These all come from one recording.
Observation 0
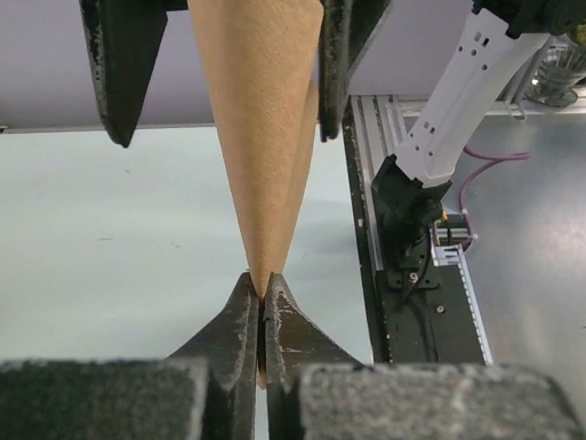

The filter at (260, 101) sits 11.4cm from the camera.
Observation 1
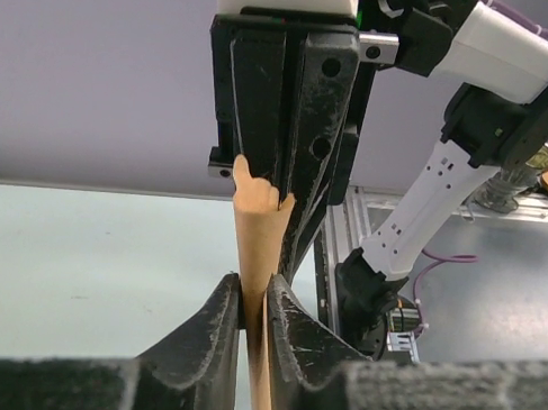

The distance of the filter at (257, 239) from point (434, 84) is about 74.6cm.
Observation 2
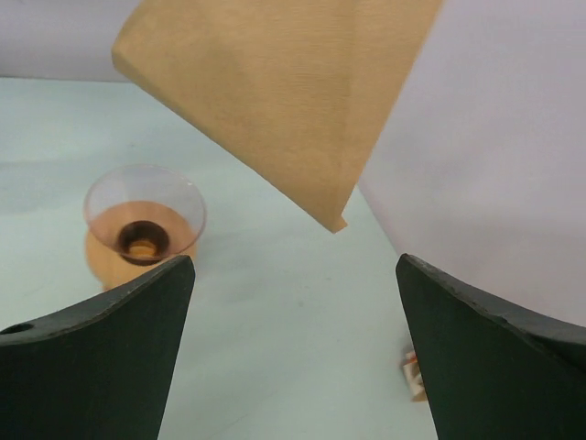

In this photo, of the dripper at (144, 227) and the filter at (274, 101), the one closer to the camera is the filter.
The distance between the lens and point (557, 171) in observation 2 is 51.7cm.
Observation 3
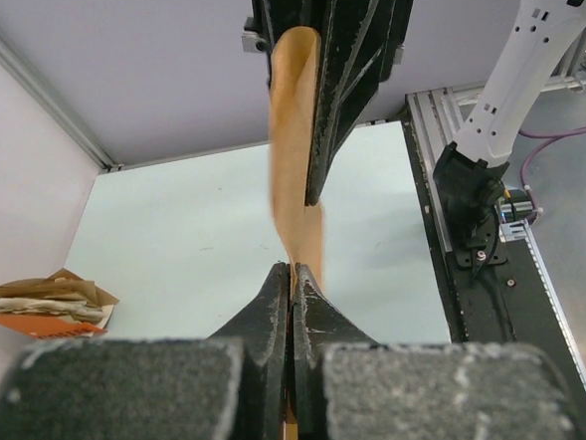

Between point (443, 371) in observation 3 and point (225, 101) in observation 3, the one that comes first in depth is point (443, 371) in observation 3.
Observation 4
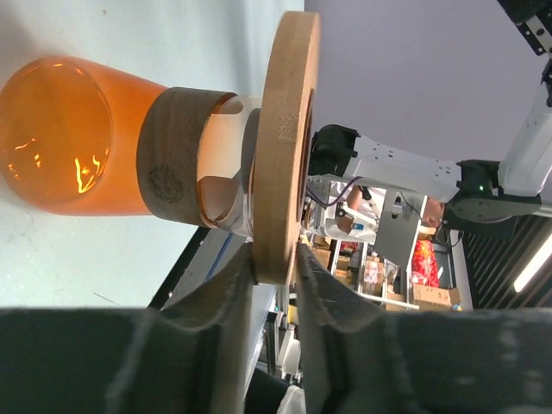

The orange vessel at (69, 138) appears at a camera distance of 15.7cm.
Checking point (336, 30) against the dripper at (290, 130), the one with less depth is the dripper at (290, 130).
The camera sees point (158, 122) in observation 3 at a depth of 87.9cm.
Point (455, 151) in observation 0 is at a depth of 52.1cm.
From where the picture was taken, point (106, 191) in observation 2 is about 37.5cm away.
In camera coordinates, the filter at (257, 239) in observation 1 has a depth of 12.5cm.
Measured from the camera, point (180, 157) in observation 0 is 78.1cm away.
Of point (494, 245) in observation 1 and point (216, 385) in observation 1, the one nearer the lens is point (216, 385) in observation 1.
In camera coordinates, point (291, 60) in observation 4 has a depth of 10.6cm.
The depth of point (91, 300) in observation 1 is 68.8cm.
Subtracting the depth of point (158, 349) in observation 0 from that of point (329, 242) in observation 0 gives 10.1cm.
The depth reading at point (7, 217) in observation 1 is 78.8cm.
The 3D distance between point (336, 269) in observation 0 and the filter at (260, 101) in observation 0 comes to 55.1cm.
